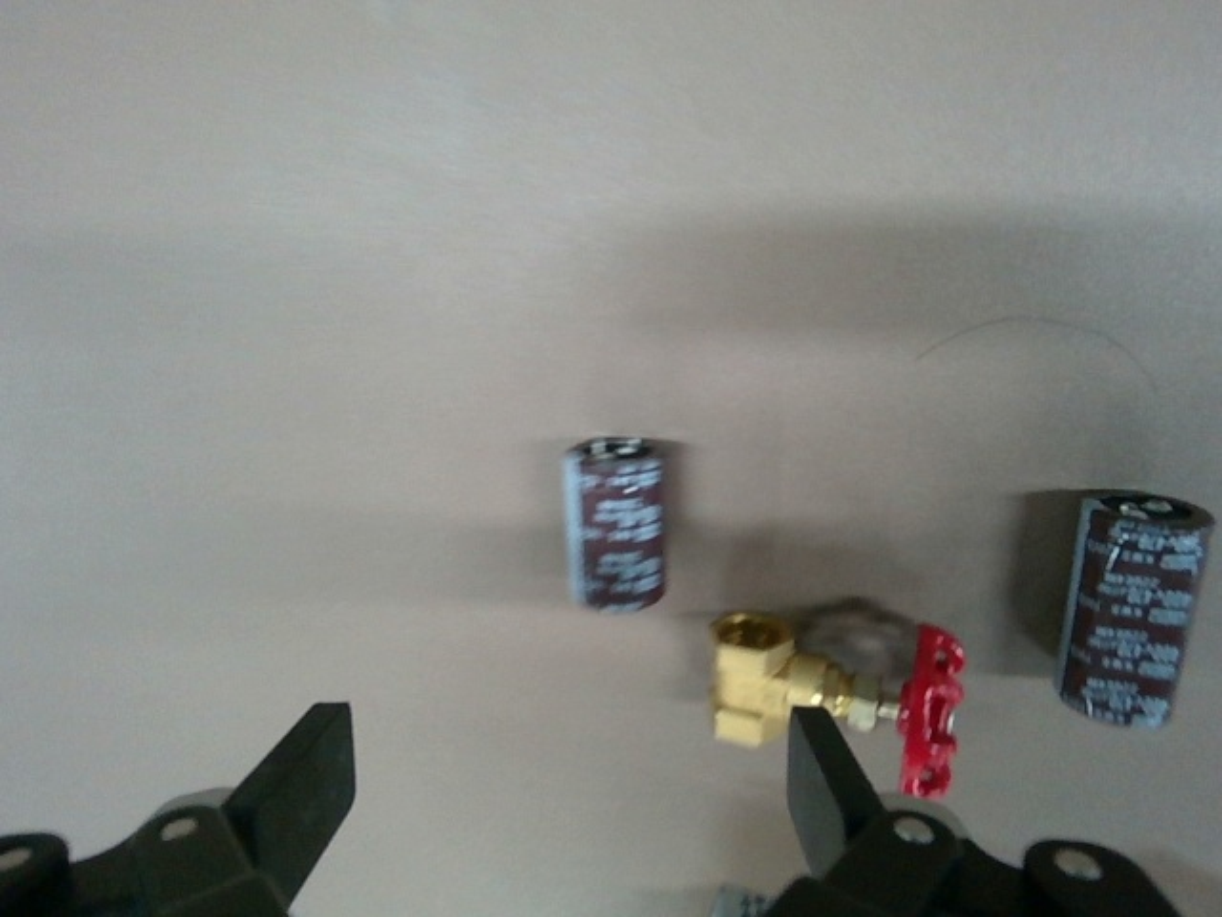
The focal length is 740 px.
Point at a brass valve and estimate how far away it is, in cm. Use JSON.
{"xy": [766, 679], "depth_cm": 22.3}
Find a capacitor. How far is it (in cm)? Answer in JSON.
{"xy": [1142, 543], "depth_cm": 19.1}
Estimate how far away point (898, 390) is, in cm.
21.5
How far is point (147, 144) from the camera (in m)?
0.225
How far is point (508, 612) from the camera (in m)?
0.255
